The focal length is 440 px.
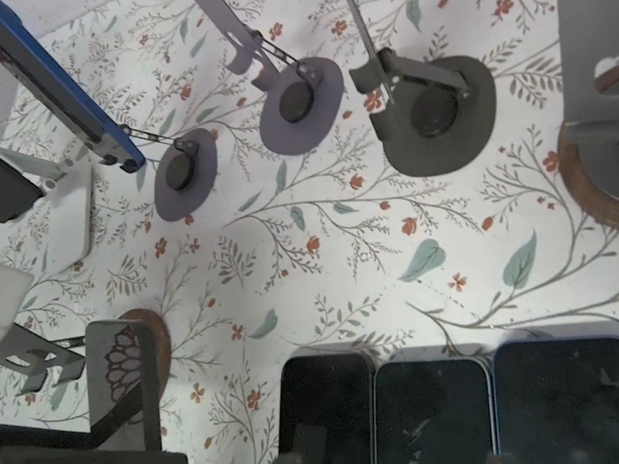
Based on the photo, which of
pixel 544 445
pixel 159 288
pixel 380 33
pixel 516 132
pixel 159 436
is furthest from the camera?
pixel 159 288

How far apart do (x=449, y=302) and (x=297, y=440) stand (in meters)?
0.13

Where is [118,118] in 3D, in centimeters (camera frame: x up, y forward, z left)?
(12.0, 55.3, 20.9)

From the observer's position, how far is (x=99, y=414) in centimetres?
23.0

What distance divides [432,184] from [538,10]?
127 millimetres

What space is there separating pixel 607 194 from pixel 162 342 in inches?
13.80

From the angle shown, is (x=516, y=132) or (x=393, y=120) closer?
(x=516, y=132)

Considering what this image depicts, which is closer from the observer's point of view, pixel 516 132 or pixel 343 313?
pixel 516 132

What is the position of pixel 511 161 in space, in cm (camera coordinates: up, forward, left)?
(4.0, 25.3, -12.4)

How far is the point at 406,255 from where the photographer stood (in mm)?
282

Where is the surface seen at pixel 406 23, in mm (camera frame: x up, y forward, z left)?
(149, 330, -76)

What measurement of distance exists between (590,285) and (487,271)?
56mm

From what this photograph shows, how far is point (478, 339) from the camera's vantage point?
240 millimetres

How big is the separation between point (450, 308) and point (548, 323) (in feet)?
0.19

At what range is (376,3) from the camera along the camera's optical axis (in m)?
0.35

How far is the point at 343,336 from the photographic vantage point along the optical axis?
29.7 centimetres

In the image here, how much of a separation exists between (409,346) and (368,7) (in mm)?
254

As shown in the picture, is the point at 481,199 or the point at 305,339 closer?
the point at 481,199

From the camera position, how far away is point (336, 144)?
34.3 centimetres

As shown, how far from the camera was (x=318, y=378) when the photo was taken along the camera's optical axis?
29.1 cm

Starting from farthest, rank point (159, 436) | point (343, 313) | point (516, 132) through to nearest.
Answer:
point (343, 313) > point (516, 132) > point (159, 436)

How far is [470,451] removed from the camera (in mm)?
221

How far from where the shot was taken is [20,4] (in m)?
0.74
